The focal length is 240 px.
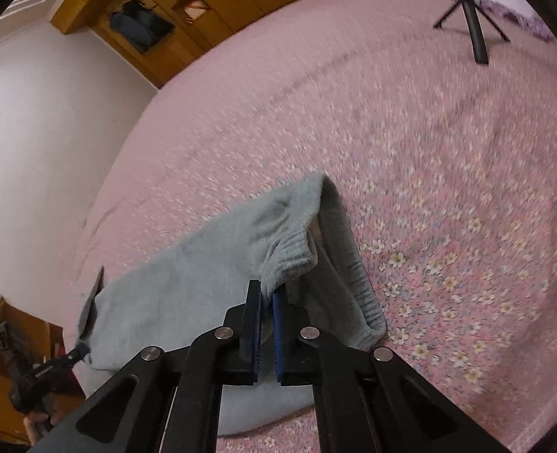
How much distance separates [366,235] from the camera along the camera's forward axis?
0.155m

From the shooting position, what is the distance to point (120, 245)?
0.376 metres

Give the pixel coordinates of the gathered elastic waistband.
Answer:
[299, 248]

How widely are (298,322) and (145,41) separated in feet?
12.333

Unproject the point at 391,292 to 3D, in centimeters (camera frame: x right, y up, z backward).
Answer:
(7.0, -4.0, -13.0)

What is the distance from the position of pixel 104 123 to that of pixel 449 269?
3.014 metres

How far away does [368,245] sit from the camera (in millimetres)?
152

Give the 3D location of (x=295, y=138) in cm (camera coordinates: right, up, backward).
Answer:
(1.9, 9.4, -24.2)

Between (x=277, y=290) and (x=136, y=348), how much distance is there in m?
0.210

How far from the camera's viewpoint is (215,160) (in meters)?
0.315

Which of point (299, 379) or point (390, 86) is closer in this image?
point (299, 379)

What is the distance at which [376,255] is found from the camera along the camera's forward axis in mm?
146

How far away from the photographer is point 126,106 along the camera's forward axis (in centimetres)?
229.0

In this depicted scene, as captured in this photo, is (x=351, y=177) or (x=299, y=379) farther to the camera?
(x=351, y=177)

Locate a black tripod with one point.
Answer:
[471,18]

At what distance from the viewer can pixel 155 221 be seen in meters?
0.330

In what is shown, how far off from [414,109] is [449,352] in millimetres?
205

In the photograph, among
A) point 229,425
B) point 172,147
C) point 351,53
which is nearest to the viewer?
point 229,425

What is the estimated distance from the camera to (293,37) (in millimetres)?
468
